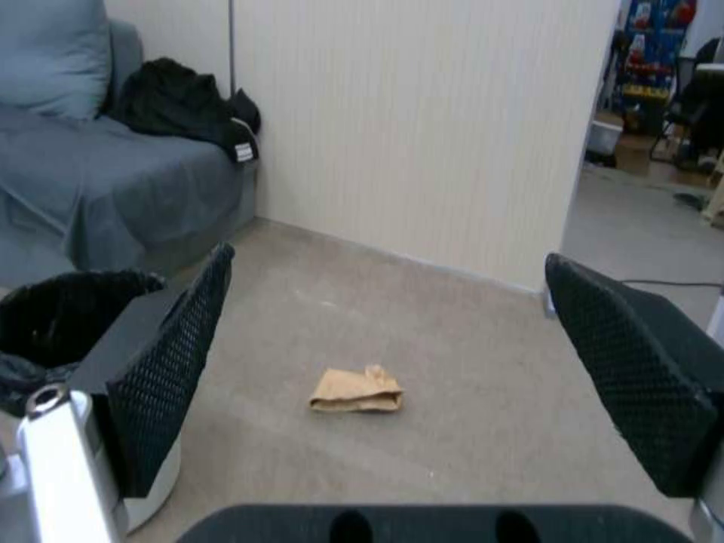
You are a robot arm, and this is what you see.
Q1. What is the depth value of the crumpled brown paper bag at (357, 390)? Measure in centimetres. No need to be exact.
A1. 82

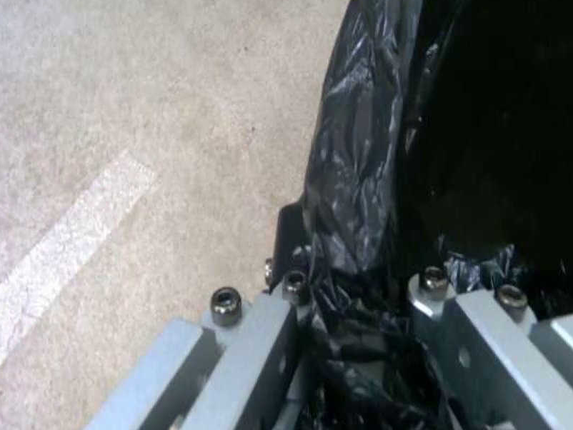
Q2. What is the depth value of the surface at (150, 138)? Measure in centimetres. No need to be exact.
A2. 33

